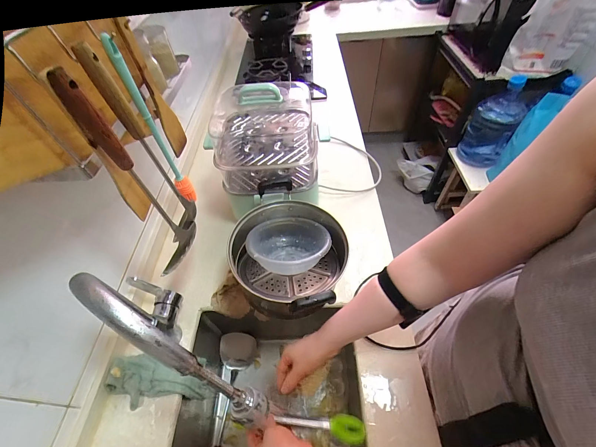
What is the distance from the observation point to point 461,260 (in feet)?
1.152

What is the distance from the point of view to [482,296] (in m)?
0.391

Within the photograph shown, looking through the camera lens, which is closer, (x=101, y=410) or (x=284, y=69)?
(x=101, y=410)

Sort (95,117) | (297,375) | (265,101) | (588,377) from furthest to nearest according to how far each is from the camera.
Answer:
(265,101) → (297,375) → (95,117) → (588,377)

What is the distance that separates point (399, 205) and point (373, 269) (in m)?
1.294

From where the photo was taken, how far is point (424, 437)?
45.8 centimetres

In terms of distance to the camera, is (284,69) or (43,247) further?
(284,69)

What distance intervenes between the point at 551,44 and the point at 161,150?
1.453 m

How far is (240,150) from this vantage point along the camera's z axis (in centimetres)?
64.2

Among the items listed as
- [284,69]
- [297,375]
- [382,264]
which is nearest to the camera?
[297,375]

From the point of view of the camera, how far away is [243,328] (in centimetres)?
76.1

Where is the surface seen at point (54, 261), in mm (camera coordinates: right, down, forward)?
(-454, 71, 512)

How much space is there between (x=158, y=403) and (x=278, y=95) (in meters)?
0.645

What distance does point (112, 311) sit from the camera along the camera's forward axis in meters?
0.272

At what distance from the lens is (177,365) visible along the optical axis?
29.9 cm

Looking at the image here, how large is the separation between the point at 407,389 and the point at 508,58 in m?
1.374

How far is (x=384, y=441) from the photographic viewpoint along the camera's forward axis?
457 millimetres

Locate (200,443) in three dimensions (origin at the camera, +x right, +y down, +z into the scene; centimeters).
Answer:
(-23.8, 53.9, 67.4)

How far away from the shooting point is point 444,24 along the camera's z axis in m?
1.495

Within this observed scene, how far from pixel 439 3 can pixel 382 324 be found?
1732mm

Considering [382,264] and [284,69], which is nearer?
[382,264]

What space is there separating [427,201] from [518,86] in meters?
0.837

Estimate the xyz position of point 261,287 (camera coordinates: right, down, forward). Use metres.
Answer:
(-0.070, 0.124, 0.532)
